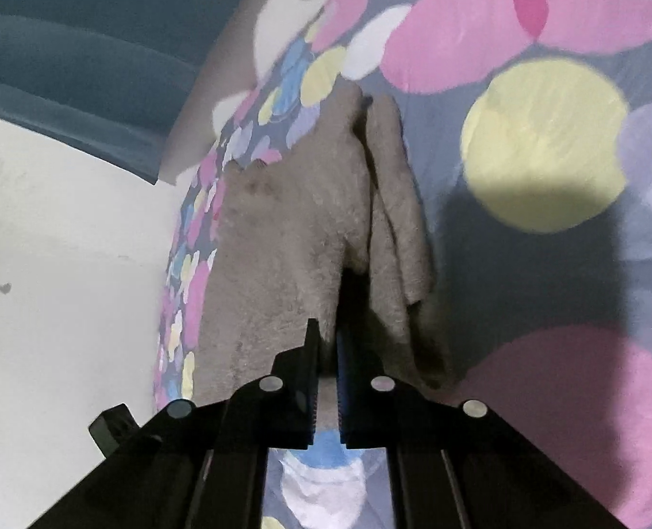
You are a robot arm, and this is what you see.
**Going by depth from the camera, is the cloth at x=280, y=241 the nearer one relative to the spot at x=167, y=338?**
Yes

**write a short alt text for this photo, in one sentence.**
a black gripper reaches toward a crumpled grey-brown cloth lying on colourful spotted fabric.

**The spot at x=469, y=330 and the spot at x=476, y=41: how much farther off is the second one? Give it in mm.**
23 mm

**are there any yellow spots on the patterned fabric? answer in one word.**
yes

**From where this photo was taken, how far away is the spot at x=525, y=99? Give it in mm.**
113 mm

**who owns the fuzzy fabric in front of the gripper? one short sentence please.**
i can't tell who owns it from a photo.

